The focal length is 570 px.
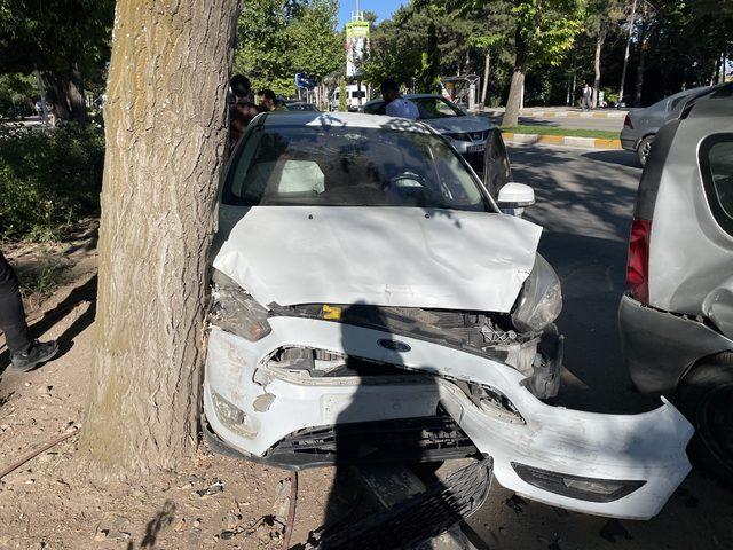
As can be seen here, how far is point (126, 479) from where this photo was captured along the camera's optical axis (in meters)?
2.61

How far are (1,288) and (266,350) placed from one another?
84.0 inches

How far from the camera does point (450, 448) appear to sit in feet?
8.25

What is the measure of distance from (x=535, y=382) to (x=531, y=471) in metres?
0.38

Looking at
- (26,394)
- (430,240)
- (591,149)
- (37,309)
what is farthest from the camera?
(591,149)

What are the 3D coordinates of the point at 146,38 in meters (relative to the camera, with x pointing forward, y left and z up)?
(2.23, 0.86, 0.92)

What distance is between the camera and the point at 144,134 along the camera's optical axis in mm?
2303

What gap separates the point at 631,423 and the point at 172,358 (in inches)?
76.7

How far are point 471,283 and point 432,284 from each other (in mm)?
186

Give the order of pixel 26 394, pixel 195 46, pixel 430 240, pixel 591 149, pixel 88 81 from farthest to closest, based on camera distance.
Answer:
pixel 88 81 > pixel 591 149 > pixel 26 394 > pixel 430 240 > pixel 195 46

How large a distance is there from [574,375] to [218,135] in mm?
2615

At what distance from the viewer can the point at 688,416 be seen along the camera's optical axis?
8.85ft

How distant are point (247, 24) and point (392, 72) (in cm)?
1194

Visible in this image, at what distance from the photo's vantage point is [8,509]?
8.08 ft

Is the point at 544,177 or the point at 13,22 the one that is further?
the point at 544,177

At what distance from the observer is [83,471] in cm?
263

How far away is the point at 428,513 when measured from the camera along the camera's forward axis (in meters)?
2.26

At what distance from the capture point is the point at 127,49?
89.3 inches

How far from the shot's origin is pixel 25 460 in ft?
9.07

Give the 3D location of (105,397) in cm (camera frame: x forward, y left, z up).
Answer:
(258, 117, -55)

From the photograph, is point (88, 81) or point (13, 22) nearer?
point (13, 22)

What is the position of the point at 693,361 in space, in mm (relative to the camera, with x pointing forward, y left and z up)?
(2650, -1515, -401)
